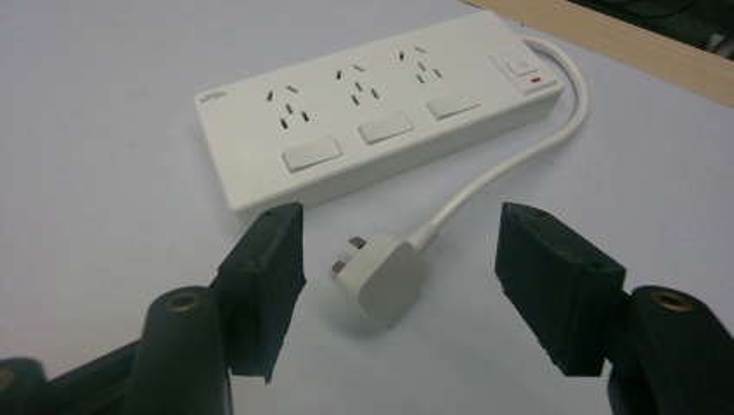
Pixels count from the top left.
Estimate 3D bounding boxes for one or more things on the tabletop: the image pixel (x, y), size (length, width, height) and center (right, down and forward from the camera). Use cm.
- white power strip: [315, 132]; [20.9, 8.9, 2.7]; [1.1, -6.2, 23.5] cm

